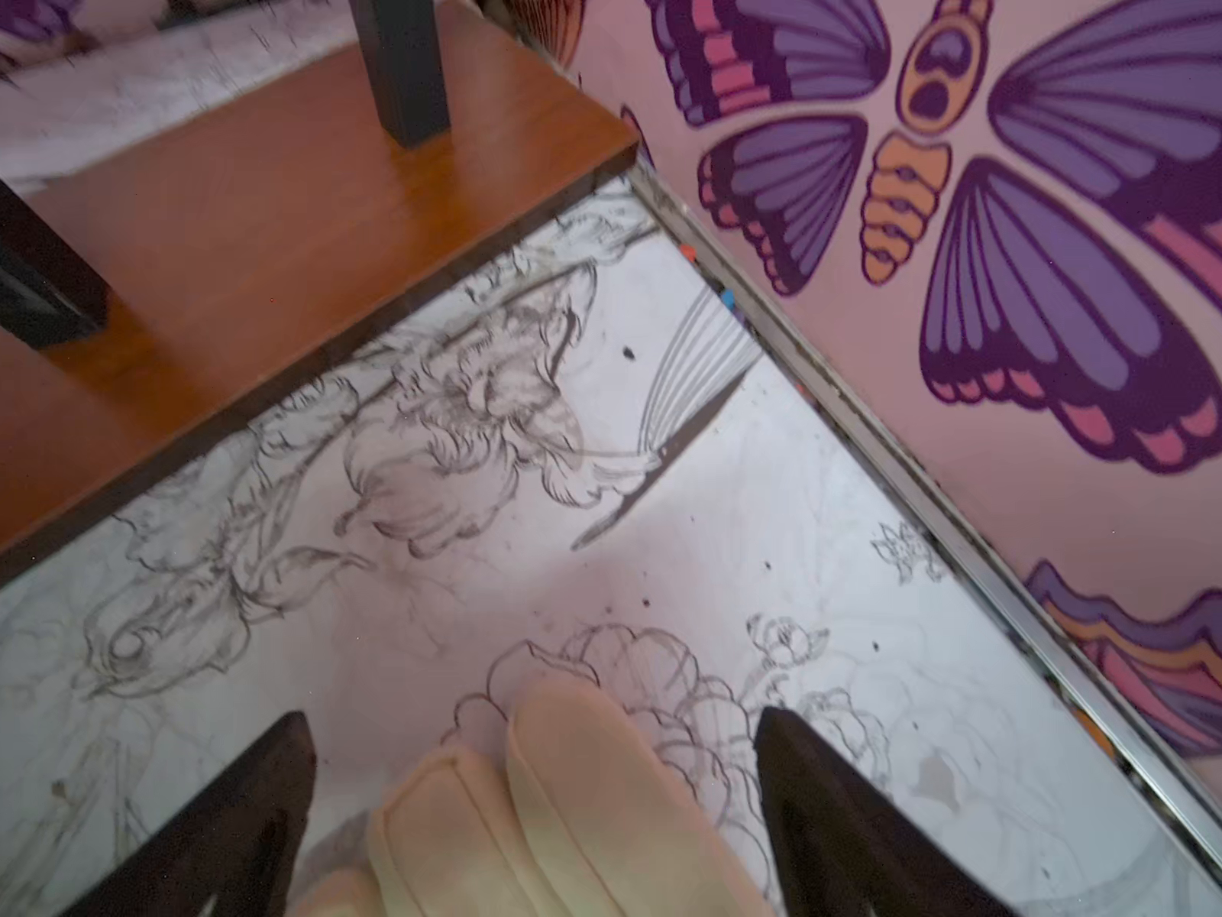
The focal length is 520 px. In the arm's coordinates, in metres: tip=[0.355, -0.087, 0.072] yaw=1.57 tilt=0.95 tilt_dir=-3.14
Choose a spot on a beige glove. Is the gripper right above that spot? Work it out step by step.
Beige glove: pixel (580, 811)
Where the gripper would land: (540, 743)
Gap right in the picture ~ 0.010 m
Gap up in the picture ~ -0.014 m
Picture right, in the arm's axes = (cos(yaw), sin(yaw)) = (cos(1.57), sin(1.57)) = (0.001, 1.000)
Picture up, in the arm's axes = (-sin(yaw), cos(yaw)) = (-1.000, 0.001)
Move = gap right * picture right + gap up * picture up = 0.010 * (0.001, 1.000) + (-0.014) * (-1.000, 0.001) = (0.014, 0.010) m
Target = tip + move = (0.355, -0.087) + (0.014, 0.010) = (0.369, -0.077) m
Distance to move = sqrt(0.014**2 + 0.010**2) = 0.017 m
Lined up (within 0.02 m)? 0.017 < 0.02, so yes
